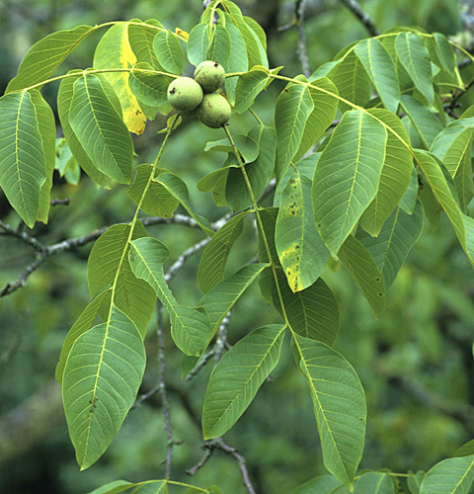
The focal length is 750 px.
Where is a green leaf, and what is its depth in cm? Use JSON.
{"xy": [102, 384], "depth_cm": 67.9}
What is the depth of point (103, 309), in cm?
76.7
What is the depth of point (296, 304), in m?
0.812
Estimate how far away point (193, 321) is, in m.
0.712
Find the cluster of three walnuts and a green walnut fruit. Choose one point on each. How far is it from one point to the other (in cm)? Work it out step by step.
Cluster of three walnuts: at (201, 95), depth: about 77.3 cm
Green walnut fruit: at (185, 94), depth: about 75.8 cm
Offset across the image: about 1.6 cm
Depth offset = 77.3 - 75.8 = 1.5 cm
Distance = sqrt(offset across the image^2 + depth offset^2) = sqrt(1.6^2 + 1.5^2) = 2.2 cm
